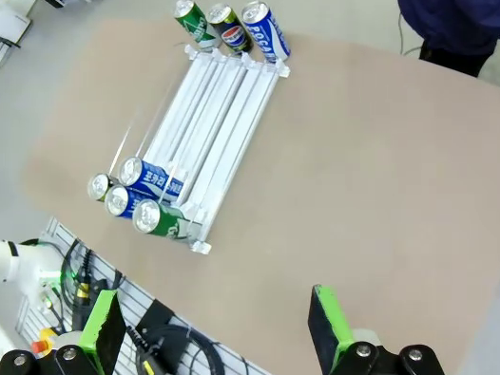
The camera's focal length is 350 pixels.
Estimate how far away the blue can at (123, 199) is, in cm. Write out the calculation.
Actual size ≈ 4.5 cm
Opposite edges: (117, 216), (127, 190)
Size in pixels = sqrt((127 - 117)^2 + (216 - 190)^2) = 28 px
Depth = focal length * actual size / size in pixels = 350 * 4.5 / 28 = 56.2 cm
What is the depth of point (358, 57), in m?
0.568
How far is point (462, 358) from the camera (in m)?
0.380
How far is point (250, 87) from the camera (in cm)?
64.6
